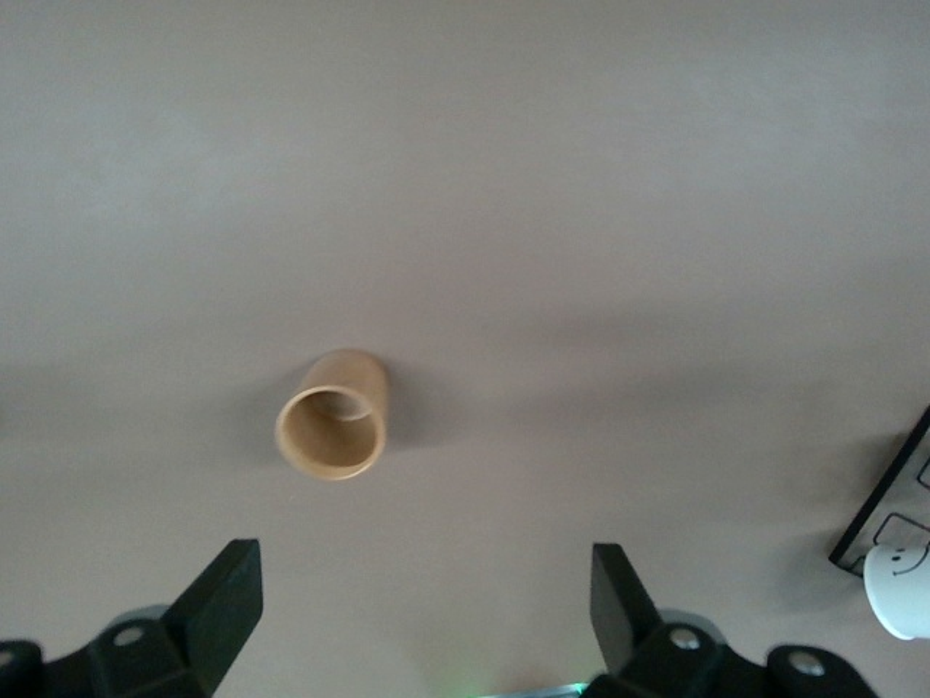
What is the distance between the camera and the tan-brown holder at (330, 432) (mm)? It's roughly 520 mm from the lens.
gripper to the tan-brown holder at (330, 432): go left or go right? I'd say left.
